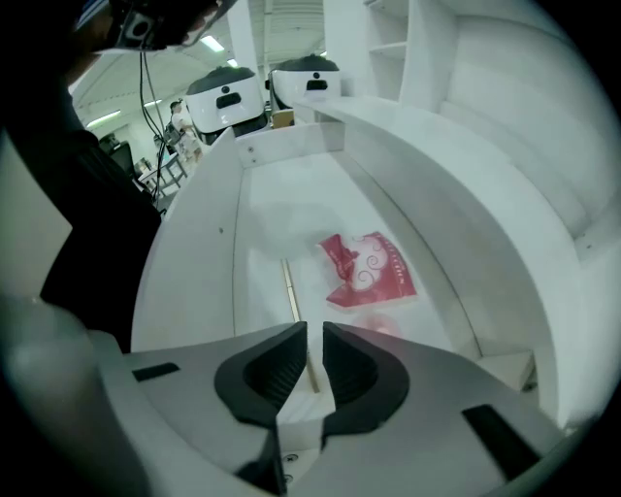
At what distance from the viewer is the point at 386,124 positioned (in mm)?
134

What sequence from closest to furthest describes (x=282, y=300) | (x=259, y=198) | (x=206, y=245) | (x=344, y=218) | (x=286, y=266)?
(x=206, y=245) < (x=282, y=300) < (x=286, y=266) < (x=344, y=218) < (x=259, y=198)

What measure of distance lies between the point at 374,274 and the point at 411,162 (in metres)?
0.115

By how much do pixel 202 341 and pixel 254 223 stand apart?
0.185m

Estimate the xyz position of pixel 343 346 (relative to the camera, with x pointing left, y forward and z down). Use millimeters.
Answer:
(-19, 79, 59)

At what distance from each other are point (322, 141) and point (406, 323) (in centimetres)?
43.4

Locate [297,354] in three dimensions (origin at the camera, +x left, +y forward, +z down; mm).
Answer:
(9, 87, 72)

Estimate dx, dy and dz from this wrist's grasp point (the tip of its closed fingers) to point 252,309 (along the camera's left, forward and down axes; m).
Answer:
(0.063, 0.055, 0.019)

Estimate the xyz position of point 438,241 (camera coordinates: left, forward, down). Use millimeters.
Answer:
(-180, 170, -12)

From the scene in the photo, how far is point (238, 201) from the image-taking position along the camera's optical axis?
0.883ft

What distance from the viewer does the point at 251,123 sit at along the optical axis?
0.841 metres

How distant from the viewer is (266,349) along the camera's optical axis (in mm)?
62

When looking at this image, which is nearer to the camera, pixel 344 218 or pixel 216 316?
pixel 216 316

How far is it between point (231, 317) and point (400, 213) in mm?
300

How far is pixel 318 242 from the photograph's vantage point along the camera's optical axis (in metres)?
0.208

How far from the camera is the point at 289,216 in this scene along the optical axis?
23.8cm

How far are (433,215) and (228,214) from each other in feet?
1.012

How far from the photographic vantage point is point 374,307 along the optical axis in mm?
155

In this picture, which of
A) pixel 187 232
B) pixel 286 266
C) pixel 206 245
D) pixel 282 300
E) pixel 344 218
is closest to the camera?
pixel 187 232

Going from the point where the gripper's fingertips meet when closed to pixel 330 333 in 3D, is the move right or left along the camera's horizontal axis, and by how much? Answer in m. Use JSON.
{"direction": "right", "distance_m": 0.020}

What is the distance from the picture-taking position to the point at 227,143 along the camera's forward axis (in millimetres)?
245

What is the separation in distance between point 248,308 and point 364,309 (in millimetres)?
136

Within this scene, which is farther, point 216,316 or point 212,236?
point 212,236

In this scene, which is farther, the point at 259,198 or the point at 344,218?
the point at 259,198

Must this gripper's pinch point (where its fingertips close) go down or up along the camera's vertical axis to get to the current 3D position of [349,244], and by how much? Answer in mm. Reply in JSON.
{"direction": "up", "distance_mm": 59}

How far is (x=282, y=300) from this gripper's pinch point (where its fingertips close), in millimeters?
66

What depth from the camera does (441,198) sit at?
14.8 centimetres
